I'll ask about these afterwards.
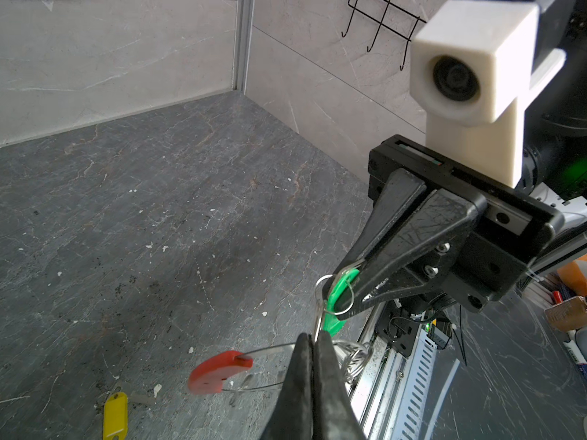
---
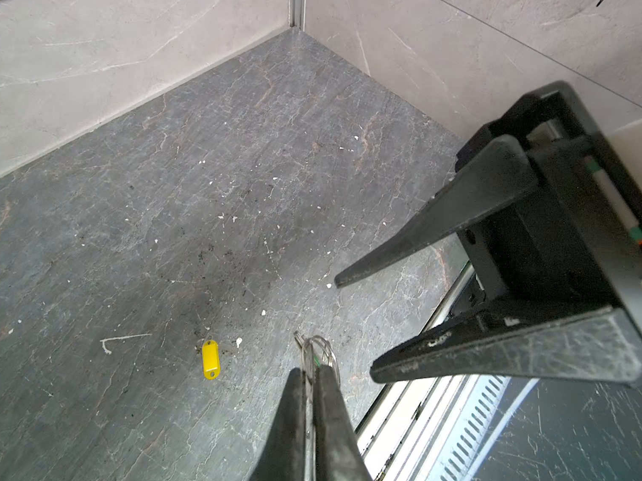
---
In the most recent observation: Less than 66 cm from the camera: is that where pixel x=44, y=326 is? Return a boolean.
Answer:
true
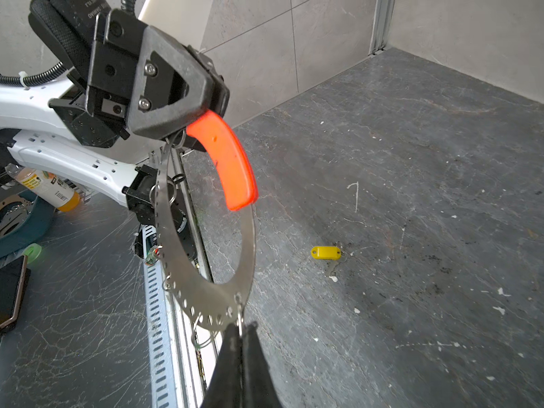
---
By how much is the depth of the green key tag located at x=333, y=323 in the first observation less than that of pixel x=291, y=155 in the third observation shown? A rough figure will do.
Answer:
44 cm
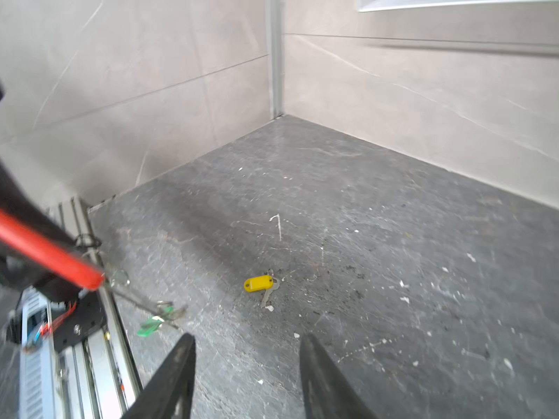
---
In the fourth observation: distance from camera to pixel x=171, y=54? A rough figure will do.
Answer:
about 60 cm
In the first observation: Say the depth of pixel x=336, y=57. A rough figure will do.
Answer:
about 65 cm
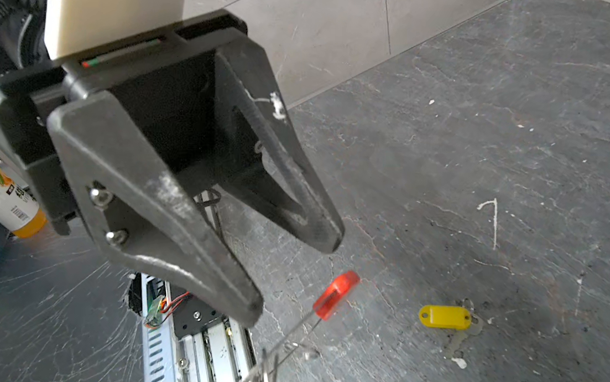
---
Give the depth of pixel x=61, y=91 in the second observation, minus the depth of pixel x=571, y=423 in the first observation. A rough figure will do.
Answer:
8 cm
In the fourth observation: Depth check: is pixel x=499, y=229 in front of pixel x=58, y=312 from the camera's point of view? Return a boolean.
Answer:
false
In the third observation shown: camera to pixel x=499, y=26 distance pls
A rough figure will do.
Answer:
about 54 cm
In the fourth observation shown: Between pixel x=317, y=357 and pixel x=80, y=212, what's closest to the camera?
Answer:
pixel x=317, y=357
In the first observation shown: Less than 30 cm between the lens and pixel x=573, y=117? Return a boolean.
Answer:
true
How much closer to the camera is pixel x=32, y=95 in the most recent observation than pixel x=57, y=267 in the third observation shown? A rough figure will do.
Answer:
37 cm
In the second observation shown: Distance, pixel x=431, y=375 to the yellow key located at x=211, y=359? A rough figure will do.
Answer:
about 38 cm
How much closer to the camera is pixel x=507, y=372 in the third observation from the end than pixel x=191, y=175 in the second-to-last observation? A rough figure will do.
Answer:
33 cm
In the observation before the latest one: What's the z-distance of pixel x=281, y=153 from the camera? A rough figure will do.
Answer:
about 69 cm
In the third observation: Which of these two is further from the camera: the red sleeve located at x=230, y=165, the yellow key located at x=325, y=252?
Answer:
the yellow key
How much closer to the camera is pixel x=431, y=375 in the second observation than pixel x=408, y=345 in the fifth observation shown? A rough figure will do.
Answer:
28 cm
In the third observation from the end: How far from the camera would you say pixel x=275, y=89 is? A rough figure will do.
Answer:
about 75 cm
